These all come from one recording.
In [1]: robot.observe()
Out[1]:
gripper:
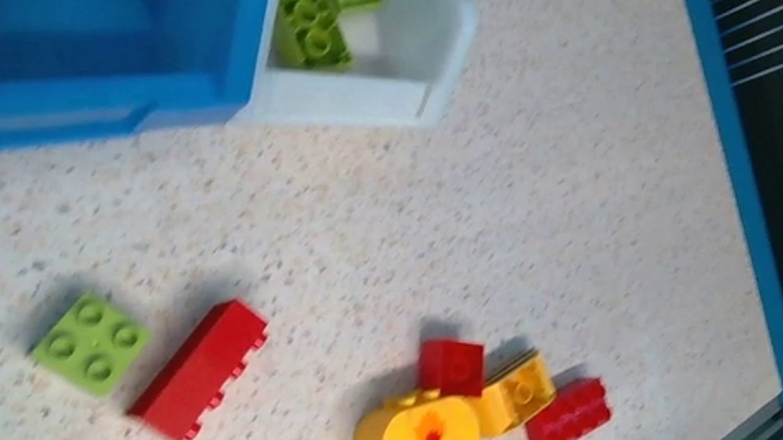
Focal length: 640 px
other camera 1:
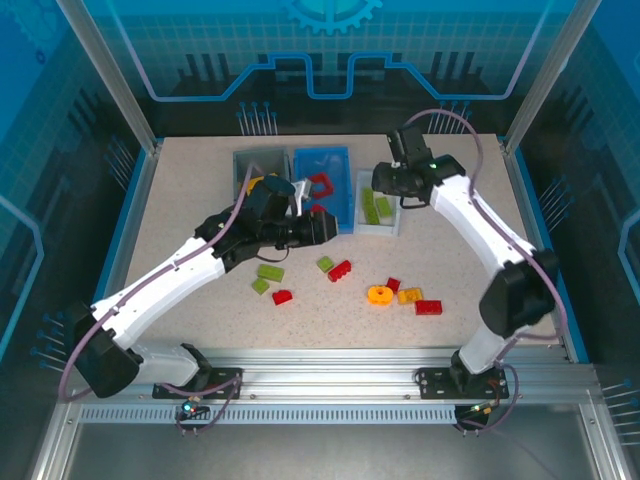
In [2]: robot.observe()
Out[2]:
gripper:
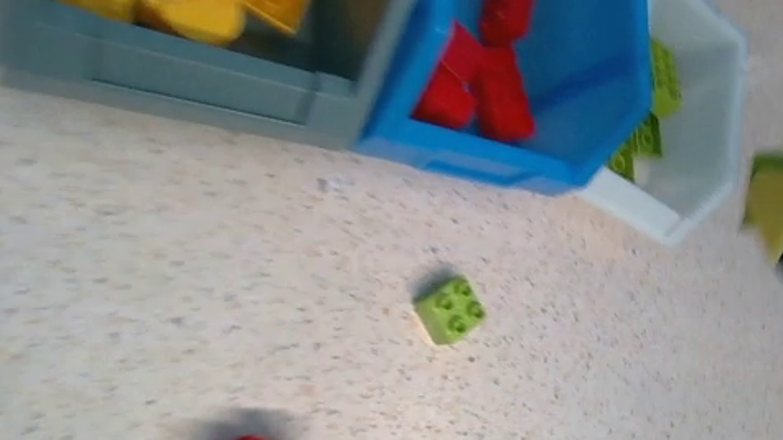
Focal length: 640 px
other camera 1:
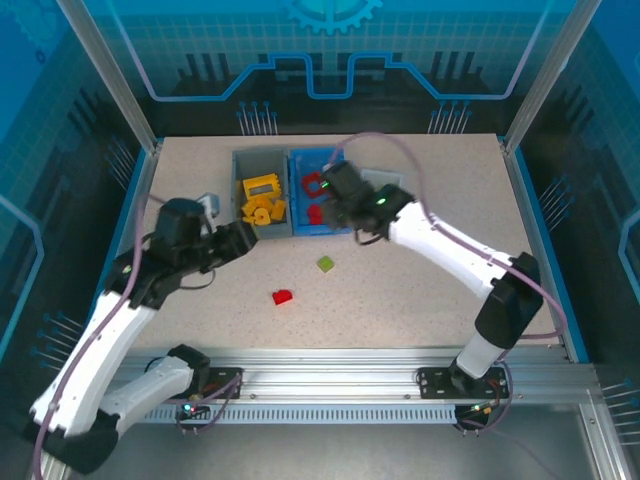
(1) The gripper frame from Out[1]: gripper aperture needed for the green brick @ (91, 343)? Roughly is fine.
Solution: Around 3 cm, I'd say.
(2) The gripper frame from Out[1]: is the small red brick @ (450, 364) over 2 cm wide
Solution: Yes.
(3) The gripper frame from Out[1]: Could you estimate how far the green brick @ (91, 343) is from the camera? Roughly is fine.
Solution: I'd estimate 26 cm.
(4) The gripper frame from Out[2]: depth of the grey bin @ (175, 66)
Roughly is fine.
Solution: The camera is 28 cm from the grey bin @ (175, 66).
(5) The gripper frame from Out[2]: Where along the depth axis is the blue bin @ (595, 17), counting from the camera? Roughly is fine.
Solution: Estimated at 41 cm.
